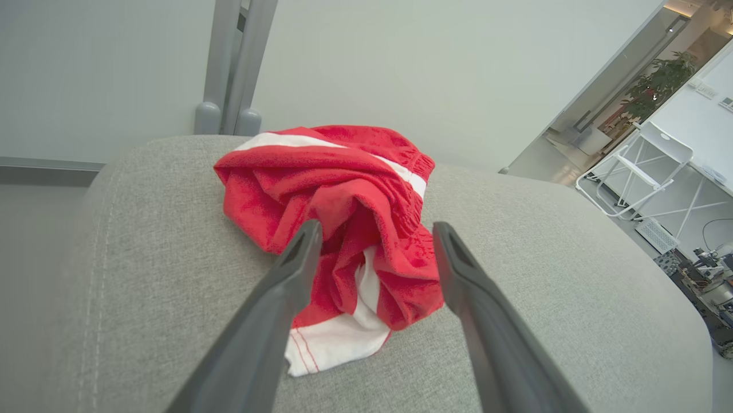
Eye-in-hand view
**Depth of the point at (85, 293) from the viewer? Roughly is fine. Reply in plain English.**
The point at (85, 293) is at a depth of 6 in.

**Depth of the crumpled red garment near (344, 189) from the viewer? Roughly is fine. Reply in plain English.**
The crumpled red garment near (344, 189) is at a depth of 5 in.

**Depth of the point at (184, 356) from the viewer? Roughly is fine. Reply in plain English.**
The point at (184, 356) is at a depth of 5 in.

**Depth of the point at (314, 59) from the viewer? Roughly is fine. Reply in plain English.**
The point at (314, 59) is at a depth of 19 in.

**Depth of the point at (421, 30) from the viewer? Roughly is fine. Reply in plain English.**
The point at (421, 30) is at a depth of 20 in.

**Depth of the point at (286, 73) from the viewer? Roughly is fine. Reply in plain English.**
The point at (286, 73) is at a depth of 19 in.

